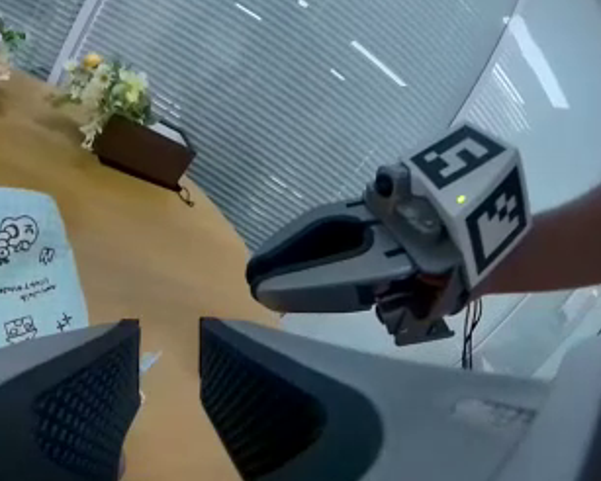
what depth is point (298,122) at
No need to be exact.
Approximately 84 cm
closer to camera: point (26,87) or point (255,214)?
Point (26,87)
Tell me the distance between the camera and point (292,194). No need to be exact.
Approximately 95 cm
Kindly provide the distance between point (443,147) and point (26,87). No need to be exact.
Approximately 80 cm
I'd like to know which is nearer the camera: point (106,126) or point (159,315).
Point (159,315)
What depth does the camera see point (443,147) at? No need to be exact.
Approximately 22 cm
